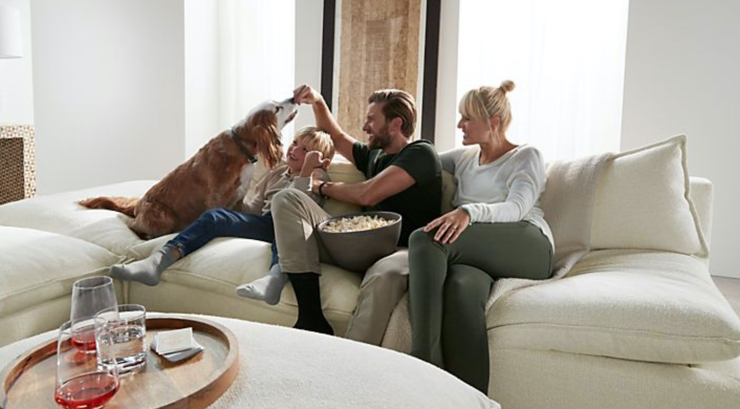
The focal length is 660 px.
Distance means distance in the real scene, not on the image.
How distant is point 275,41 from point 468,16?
1.72m

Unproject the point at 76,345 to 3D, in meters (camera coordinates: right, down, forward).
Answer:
(-0.53, 0.25, 1.19)

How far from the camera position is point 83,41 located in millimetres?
5492

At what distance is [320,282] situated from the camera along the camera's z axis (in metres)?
2.15

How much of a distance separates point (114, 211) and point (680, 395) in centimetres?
228

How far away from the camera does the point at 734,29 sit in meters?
3.84

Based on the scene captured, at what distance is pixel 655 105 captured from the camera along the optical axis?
402 cm

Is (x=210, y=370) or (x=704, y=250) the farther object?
(x=704, y=250)

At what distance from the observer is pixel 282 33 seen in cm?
548

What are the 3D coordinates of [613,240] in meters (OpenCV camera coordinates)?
(0.86, 0.13, 2.32)

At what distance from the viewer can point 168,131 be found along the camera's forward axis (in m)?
5.46

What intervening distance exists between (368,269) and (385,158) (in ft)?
1.97

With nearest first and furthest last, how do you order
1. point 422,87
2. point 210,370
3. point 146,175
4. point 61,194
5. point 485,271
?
point 210,370 < point 485,271 < point 61,194 < point 422,87 < point 146,175

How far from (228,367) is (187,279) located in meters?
1.17

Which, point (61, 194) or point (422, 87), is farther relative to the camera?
point (422, 87)

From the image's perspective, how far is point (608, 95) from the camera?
4.42 meters

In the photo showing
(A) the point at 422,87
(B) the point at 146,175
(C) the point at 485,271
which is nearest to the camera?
(C) the point at 485,271

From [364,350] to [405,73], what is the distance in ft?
11.5

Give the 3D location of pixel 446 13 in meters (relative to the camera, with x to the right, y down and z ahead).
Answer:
(0.53, -1.33, 4.60)

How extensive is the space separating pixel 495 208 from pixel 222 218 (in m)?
1.05

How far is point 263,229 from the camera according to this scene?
102 inches

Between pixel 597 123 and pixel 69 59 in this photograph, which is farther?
pixel 69 59

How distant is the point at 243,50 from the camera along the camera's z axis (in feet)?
18.5
